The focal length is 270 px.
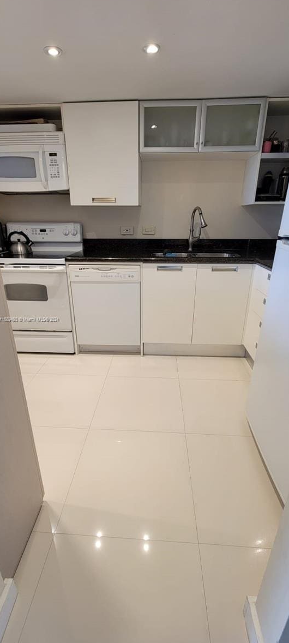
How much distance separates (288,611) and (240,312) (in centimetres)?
182

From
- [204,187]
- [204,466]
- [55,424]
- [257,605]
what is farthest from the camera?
[204,187]

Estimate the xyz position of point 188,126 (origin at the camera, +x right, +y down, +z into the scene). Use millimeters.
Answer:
(343, -1504, 2034)

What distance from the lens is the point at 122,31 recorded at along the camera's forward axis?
1252 millimetres

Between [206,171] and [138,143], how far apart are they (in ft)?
2.29

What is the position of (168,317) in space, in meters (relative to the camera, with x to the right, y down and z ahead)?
(0.20, -0.04, 2.25)

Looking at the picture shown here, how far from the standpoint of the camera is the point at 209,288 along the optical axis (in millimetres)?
2129

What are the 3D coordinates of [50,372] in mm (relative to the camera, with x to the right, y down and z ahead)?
(-764, 412, 2152)

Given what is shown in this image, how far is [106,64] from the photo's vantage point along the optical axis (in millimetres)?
1513

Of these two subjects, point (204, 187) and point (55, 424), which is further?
point (204, 187)

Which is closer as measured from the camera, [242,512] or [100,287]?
[242,512]

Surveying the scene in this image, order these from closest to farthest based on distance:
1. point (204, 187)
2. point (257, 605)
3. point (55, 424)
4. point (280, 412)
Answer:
point (257, 605) < point (280, 412) < point (55, 424) < point (204, 187)

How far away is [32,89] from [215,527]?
2.76 metres

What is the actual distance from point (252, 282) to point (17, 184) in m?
2.08

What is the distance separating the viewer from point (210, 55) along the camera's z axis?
143cm

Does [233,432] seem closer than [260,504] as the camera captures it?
No

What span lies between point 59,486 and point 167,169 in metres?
2.52

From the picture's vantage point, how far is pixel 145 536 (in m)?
1.05

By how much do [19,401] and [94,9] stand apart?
1643 millimetres

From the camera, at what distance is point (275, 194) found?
7.20 ft

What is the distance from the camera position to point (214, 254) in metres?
2.47

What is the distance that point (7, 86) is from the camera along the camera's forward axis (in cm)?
178

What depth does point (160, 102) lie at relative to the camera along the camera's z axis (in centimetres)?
197
